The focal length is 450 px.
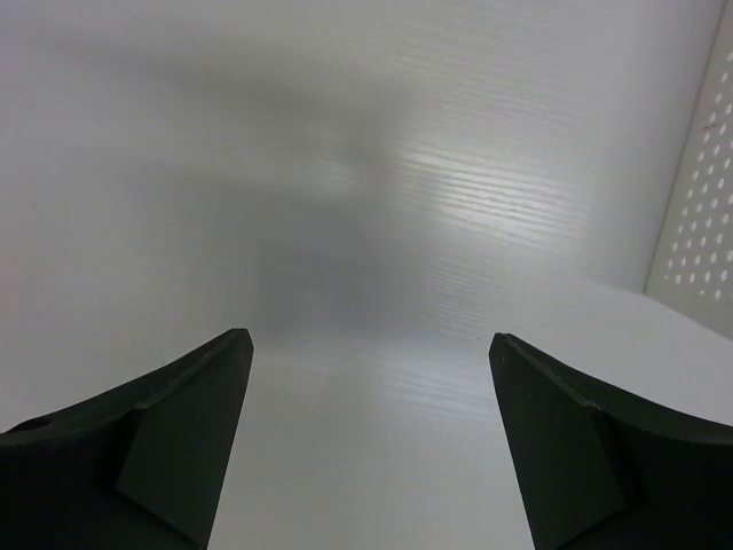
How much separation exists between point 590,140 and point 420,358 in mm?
147

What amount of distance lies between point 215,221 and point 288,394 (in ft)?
0.353

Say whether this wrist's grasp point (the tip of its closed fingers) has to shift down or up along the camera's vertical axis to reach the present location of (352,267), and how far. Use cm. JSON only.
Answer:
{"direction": "up", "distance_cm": 2.9}

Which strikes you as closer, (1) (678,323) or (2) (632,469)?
(2) (632,469)

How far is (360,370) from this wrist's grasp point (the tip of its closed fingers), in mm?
117

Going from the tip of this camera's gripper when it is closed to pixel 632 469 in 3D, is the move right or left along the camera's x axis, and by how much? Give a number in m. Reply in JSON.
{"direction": "right", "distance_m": 0.043}

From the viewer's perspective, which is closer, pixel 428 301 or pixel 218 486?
pixel 218 486

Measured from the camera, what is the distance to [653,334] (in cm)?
25.7

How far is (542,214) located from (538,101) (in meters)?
0.057

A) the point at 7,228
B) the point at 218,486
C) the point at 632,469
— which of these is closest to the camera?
the point at 632,469

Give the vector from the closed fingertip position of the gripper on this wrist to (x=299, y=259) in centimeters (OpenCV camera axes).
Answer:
(-3.8, -3.3, 9.6)

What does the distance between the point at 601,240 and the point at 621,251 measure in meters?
0.013

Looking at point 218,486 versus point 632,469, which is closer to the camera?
point 632,469

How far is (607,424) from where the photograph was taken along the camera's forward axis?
0.254 feet

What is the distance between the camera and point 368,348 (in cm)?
25.8

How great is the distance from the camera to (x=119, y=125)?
0.226m

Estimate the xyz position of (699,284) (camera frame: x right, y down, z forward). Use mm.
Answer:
(155, 2, 213)

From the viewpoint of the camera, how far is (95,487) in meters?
0.069

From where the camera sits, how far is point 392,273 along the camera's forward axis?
0.810ft

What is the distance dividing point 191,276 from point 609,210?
0.229m

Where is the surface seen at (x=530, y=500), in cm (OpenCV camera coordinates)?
(4.0, 5.6, 11.3)

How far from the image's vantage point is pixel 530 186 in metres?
0.236

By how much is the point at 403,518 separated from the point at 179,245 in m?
0.218

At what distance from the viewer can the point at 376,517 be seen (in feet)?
0.950

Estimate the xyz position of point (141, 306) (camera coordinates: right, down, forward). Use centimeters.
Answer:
(-13.1, 1.5, 25.1)

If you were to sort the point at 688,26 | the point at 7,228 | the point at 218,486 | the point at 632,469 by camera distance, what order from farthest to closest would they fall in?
the point at 7,228 → the point at 688,26 → the point at 218,486 → the point at 632,469

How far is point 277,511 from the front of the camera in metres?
0.288
